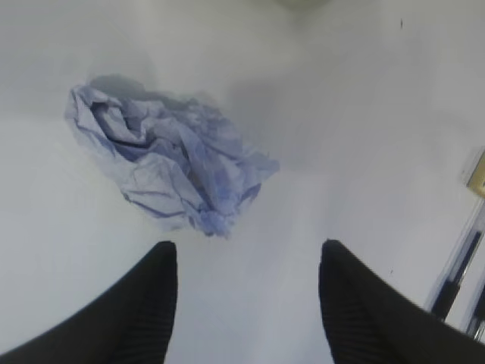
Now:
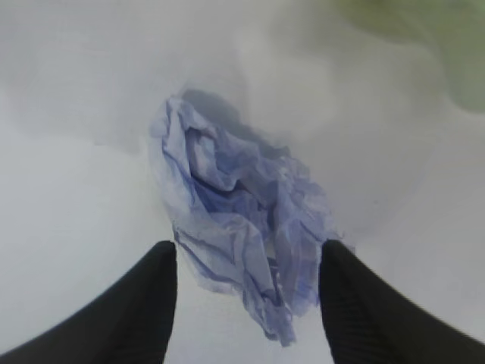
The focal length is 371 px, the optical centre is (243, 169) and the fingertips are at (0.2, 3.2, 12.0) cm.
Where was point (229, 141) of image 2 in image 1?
[137, 106]
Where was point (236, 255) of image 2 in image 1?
[169, 189]
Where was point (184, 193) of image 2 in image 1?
[105, 152]
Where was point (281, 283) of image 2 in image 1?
[209, 196]
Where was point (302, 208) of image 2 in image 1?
[217, 139]
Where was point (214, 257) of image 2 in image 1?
[156, 199]
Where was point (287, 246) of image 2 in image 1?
[199, 165]
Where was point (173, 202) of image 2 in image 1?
[103, 164]
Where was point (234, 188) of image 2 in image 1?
[147, 138]
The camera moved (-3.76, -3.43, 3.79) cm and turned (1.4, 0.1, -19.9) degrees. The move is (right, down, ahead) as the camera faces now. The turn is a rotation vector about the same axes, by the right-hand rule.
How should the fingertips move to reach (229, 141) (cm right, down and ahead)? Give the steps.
Same point in image 1: (137, 106)
Lens distortion: small
With the camera's turn undone = (137, 106) rotated by (-1.4, -0.1, 19.9) degrees = (163, 83)
Disparity in x = 163 - 229 = -66 px
Pixels from centre = 163 - 243 = -80 px
Depth = (focal length × move right - pixels from centre × move ahead) / disparity = (371 × (-3.76) - (-80) × 3.79) / (-66) = (-1394.96 - (-303.2)) / (-66) = -1091.76 / (-66) = 16.5 cm
Right of the camera = (x - centre x) × depth / focal length = (229 - 243) × 16.5 / 371 = -0.6 cm
Down from the camera = (y - centre y) × depth / focal length = (141 - 169) × 16.5 / 371 = -1.2 cm
Offset = (right, down, depth) - fingertips = (-0.6, -1.2, 16.5) - (0.2, 3.2, 12.0) = (-0.8, -4.4, 4.5) cm
Would the fingertips close on that exact spot? no
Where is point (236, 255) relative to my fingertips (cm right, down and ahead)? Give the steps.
Same point in image 1: (169, 189)
Lens distortion: small
With the camera's turn undone = (169, 189) rotated by (-1.4, -0.1, 19.9) degrees = (164, 171)
Disparity in y = 171 - 255 = -84 px
Pixels from centre = 171 - 169 = 2 px
Depth = (focal length × move down - pixels from centre × move ahead) / disparity = (371 × (-3.43) - 2 × 3.79) / (-84) = (-1272.53 - 7.58) / (-84) = -1280.11 / (-84) = 15.2 cm
Right of the camera = (x - centre x) × depth / focal length = (236 - 243) × 15.2 / 371 = -0.3 cm
Down from the camera = (y - centre y) × depth / focal length = (255 - 169) × 15.2 / 371 = 3.5 cm
Offset = (right, down, depth) - fingertips = (-0.3, 3.5, 15.2) - (0.2, 3.2, 12.0) = (-0.5, 0.3, 3.2) cm
Would the fingertips close on that exact spot? no
